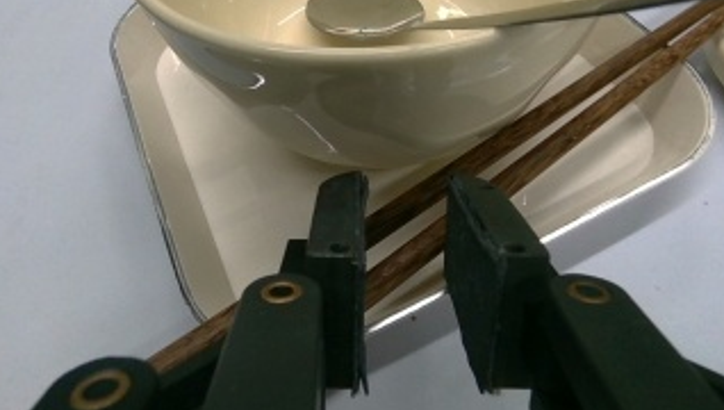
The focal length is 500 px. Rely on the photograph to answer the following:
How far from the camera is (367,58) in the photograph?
3.17 inches

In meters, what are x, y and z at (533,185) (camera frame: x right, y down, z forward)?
(0.049, -0.006, 0.141)

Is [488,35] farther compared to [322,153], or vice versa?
[322,153]

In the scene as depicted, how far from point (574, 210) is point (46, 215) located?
157 mm

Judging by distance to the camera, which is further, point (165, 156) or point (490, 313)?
point (165, 156)

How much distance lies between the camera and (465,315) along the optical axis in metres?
0.087

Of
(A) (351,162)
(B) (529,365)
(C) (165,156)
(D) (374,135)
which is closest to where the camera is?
(B) (529,365)

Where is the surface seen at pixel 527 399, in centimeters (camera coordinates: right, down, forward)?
(3.8, 4.5, 11.6)

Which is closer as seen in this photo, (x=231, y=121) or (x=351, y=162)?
(x=351, y=162)

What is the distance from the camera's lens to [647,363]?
5.4cm

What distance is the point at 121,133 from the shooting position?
16.8 centimetres

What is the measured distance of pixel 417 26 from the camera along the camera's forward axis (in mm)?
145

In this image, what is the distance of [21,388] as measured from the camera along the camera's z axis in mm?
125

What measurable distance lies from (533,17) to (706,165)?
10.4 centimetres

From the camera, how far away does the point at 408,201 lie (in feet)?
0.365

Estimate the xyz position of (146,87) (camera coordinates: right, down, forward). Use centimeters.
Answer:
(-7.5, -4.1, 17.0)

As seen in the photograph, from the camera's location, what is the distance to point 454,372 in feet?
0.393

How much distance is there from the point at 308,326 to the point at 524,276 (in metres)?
0.031

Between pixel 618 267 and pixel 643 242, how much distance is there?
11 millimetres

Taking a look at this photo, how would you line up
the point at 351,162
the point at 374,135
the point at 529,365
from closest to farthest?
the point at 529,365, the point at 374,135, the point at 351,162

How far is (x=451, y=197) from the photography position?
0.306 feet
